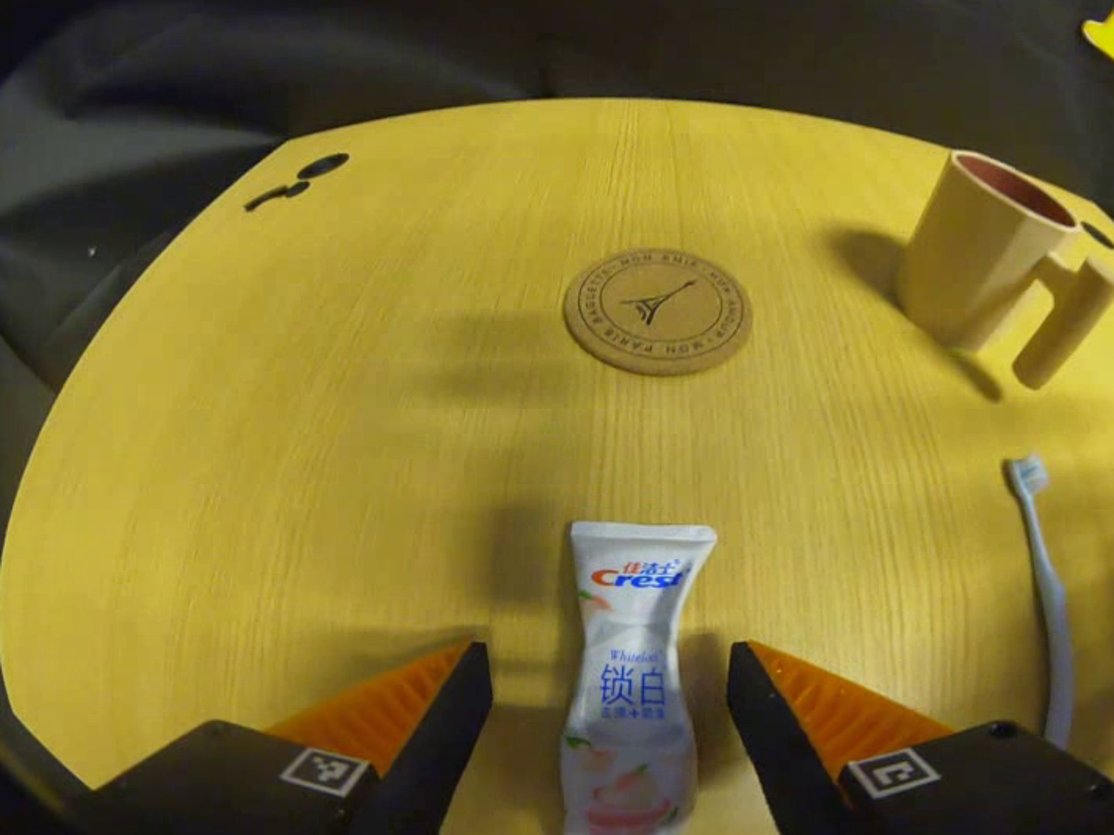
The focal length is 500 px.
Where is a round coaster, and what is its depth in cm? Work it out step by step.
Location: (658, 317)
Endpoints: (564, 311), (749, 311)
Size in pixels = 749 − 564 = 185 px
True size ≈ 8.9 cm
Depth = focal length × true size / size in pixels = 500 × 8.9 / 185 = 24.1 cm
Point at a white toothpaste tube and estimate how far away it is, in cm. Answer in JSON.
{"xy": [624, 748], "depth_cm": 11.8}
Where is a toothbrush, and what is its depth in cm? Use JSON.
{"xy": [1028, 478], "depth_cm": 18.1}
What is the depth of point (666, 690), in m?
0.131
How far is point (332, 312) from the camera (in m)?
0.236
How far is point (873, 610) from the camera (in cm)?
15.8
